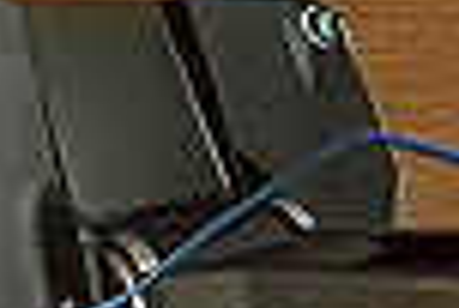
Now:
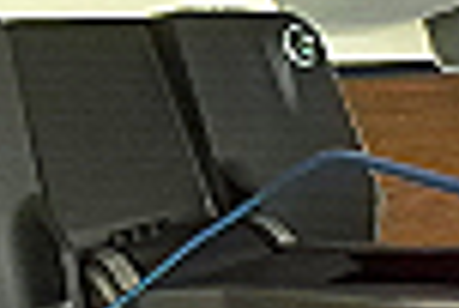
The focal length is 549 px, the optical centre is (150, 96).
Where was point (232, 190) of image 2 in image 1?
[251, 172]
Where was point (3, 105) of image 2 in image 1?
[19, 90]
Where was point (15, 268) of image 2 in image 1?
[33, 253]
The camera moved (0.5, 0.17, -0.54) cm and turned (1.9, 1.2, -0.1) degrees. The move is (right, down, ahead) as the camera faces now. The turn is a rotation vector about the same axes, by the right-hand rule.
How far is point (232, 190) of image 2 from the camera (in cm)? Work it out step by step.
In image 1: (251, 172)
Lens distortion: small
Corrected for the turn = (251, 172) rotated by (-1.9, -1.2, 0.1) degrees = (239, 191)
Disparity in x = 239 - 232 = 7 px, too small to triangulate
Depth ~ 57.4 cm
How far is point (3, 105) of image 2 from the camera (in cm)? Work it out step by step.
In image 1: (19, 90)
Lens distortion: small
Corrected for the turn = (19, 90) rotated by (-1.9, -1.2, 0.1) degrees = (7, 108)
Disparity in x = 7 - 3 = 4 px, too small to triangulate
Depth ~ 49.2 cm
